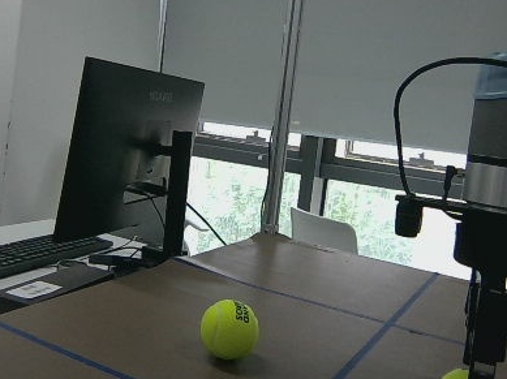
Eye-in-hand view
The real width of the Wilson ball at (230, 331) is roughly 2.7 inches.
